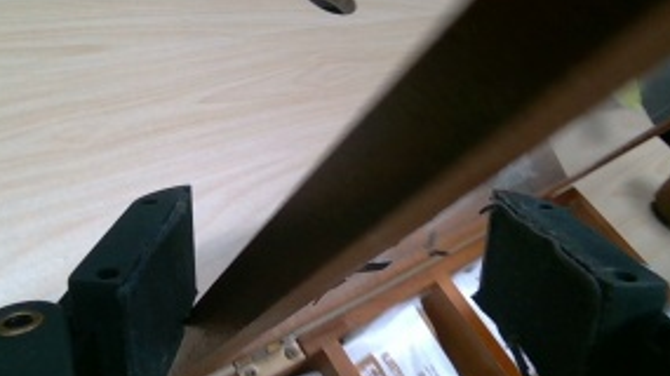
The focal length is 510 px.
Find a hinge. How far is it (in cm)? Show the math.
Position in the image: (283, 356)
Edge pixels: (241, 375), (300, 346)
Apparent span = √((300 − 241)² + (375 − 346)²) = 66 px
True span ≈ 2.2 cm
Distance from the camera = focal length × true span ÷ apparent span = 510 × 2.2 ÷ 66 = 17.0 cm
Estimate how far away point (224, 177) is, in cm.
27.3
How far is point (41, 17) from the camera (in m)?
0.296
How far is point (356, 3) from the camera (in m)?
0.436
